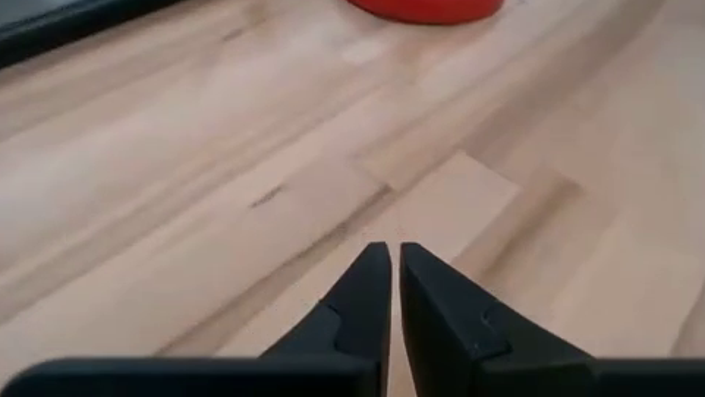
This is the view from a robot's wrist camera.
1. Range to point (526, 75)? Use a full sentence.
Point (526, 75) lies at roughly 34.5 cm from the camera.
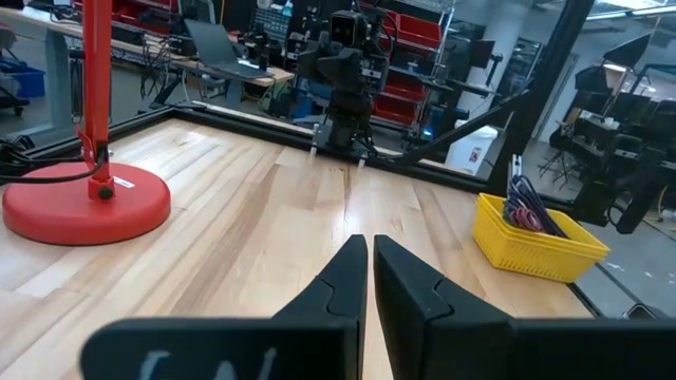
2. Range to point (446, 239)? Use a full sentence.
Point (446, 239) lies at roughly 53.5 cm from the camera.
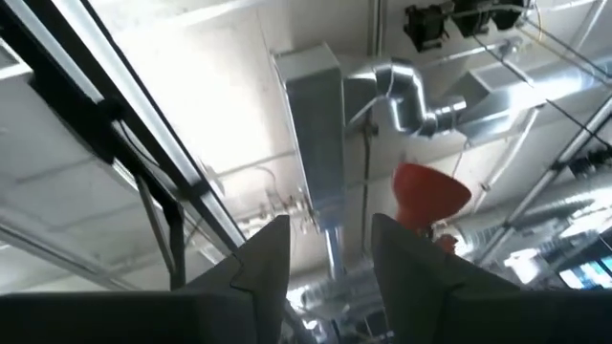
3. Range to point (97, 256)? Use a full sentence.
Point (97, 256) lies at roughly 175.7 cm from the camera.
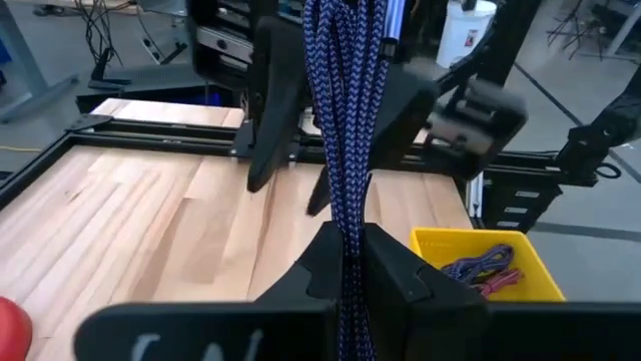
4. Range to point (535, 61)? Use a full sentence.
Point (535, 61) lies at roughly 375.6 cm from the camera.
